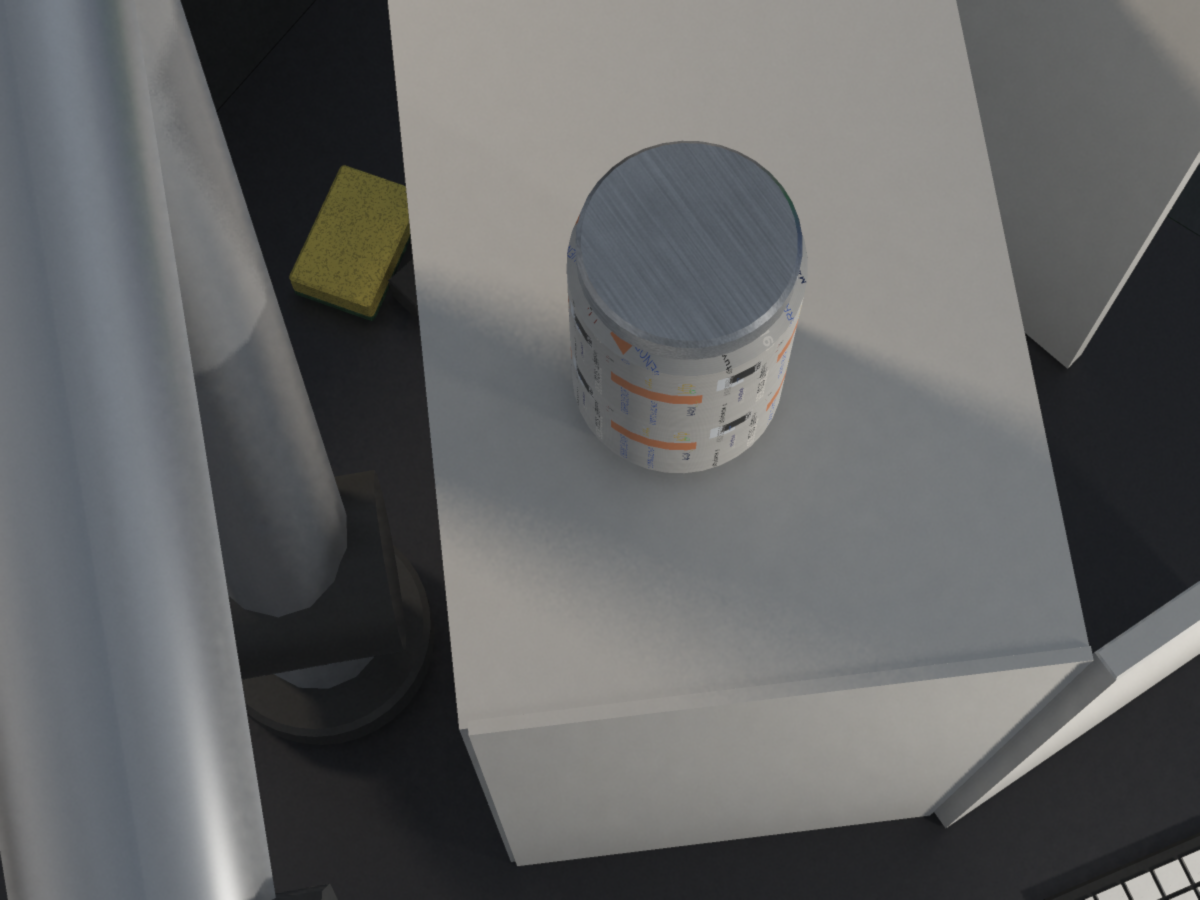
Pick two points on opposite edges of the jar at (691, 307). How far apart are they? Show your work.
True size ≈ 8.4 cm
Edges: (568, 307), (800, 307)
Apparent size = 800 - 568 = 232 px
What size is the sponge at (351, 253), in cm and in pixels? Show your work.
True size ≈ 9.3 cm
Edges: (328, 305), (385, 179)
Apparent size = √((385 - 328)² + (305 - 179)²) = 138 px
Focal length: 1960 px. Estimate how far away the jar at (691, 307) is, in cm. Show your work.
Distance = focal length × true size / apparent size = 1960 × 8.4 / 232 = 71.0 cm
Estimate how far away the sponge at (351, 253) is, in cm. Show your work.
Distance = focal length × true size / apparent size = 1960 × 9.3 / 138 = 132.1 cm
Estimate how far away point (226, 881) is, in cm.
57.9
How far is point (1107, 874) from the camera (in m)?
1.164
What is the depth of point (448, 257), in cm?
84.5
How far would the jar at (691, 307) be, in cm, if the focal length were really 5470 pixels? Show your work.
Distance = focal length × true size / apparent size = 5470 × 8.4 / 232 = 198.1 cm
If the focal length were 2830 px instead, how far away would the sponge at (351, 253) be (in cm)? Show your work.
Distance = focal length × true size / apparent size = 2830 × 9.3 / 138 = 190.7 cm
